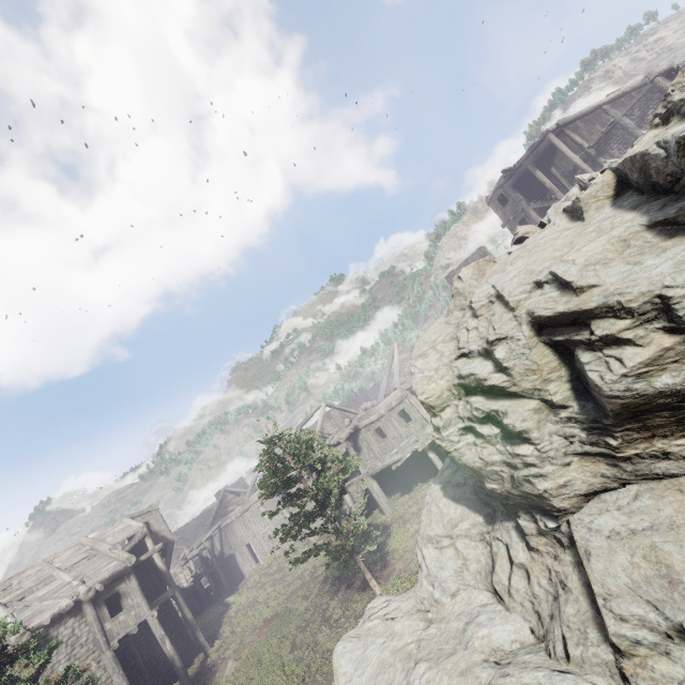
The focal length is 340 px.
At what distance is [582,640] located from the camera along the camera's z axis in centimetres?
459

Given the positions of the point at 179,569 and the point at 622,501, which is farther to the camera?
the point at 179,569

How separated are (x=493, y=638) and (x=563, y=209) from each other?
7.41 m

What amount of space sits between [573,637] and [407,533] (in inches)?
495

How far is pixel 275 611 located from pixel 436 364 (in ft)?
66.9

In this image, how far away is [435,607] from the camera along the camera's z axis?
7.52m

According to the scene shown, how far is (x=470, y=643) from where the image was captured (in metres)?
5.81

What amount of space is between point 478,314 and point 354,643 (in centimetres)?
808

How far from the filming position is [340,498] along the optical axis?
1506cm

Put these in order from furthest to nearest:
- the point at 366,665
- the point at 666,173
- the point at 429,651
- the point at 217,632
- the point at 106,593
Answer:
the point at 217,632
the point at 106,593
the point at 366,665
the point at 429,651
the point at 666,173

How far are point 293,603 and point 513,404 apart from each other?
65.2 ft

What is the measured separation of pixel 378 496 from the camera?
21500mm

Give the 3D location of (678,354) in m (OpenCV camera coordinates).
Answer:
(3.77, 0.14, 3.85)

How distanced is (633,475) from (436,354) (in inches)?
146

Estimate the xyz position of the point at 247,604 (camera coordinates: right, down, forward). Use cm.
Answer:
(-682, 1884, 2466)

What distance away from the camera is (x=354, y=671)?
7352 mm

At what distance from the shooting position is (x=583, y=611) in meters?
4.73

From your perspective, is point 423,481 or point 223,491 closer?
point 423,481

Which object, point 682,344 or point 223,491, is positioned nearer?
point 682,344

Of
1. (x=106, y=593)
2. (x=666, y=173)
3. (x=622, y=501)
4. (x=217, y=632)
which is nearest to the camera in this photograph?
(x=666, y=173)

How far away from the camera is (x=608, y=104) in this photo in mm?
23562

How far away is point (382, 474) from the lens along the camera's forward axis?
2377cm

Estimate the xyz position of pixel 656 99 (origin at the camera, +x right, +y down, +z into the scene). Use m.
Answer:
(19.88, -15.41, 21.67)
